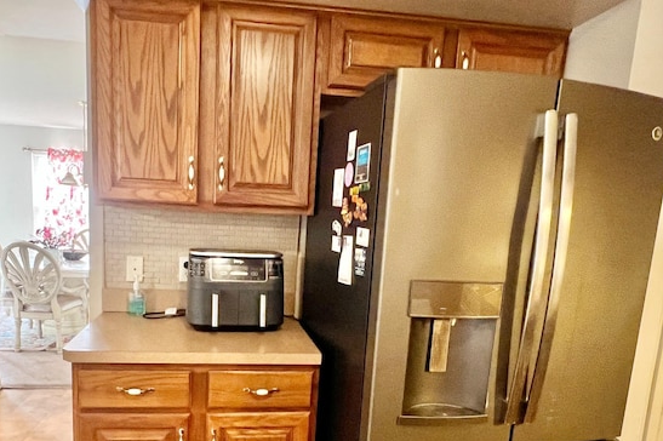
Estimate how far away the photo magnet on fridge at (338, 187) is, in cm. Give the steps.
Opposite edges: (339, 168), (337, 207)
Real span ≈ 13.0 cm
Apparent span = √((339 - 337)² + (207 - 168)²) = 39 px
Focal length ≈ 490 px
Distance from the camera = focal length × real span / apparent span = 490 × 13.0 / 39 = 163.3 cm
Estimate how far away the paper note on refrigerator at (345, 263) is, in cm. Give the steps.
Opposite edges: (347, 235), (344, 284)
Real span ≈ 15.5 cm
Apparent span = √((347 - 344)² + (284 - 235)²) = 49 px
Distance from the camera = focal length × real span / apparent span = 490 × 15.5 / 49 = 155.0 cm
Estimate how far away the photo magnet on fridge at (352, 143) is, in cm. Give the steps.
Opposite edges: (353, 129), (351, 161)
Real span ≈ 9.9 cm
Apparent span = √((353 - 351)² + (161 - 129)²) = 32 px
Distance from the camera = focal length × real span / apparent span = 490 × 9.9 / 32 = 151.6 cm
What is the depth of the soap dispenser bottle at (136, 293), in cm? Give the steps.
Opposite edges: (137, 276), (135, 315)
Real span ≈ 16.5 cm
Apparent span = √((137 - 135)² + (315 - 276)²) = 39 px
Distance from the camera = focal length × real span / apparent span = 490 × 16.5 / 39 = 207.3 cm
